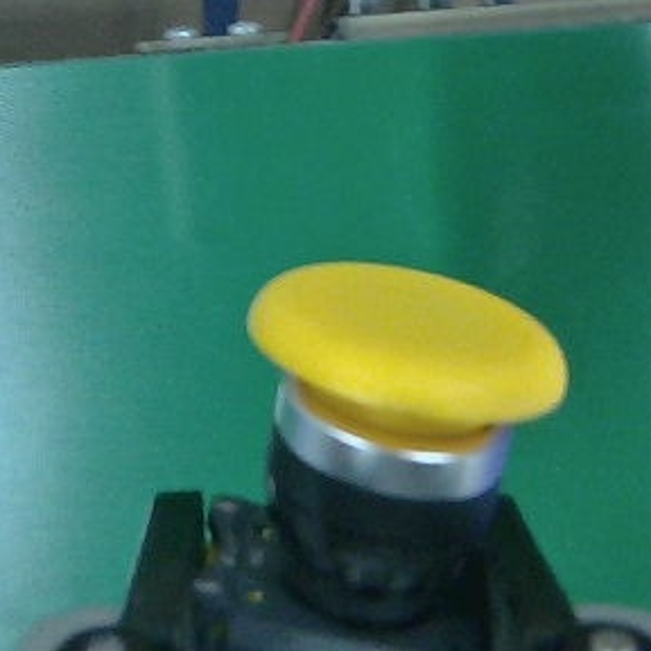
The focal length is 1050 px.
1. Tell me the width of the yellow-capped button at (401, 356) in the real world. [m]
A grasp on the yellow-capped button at (401, 356) requires a jaw opening of about 0.043 m.
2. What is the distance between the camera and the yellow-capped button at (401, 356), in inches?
The yellow-capped button at (401, 356) sits 5.3 in from the camera.
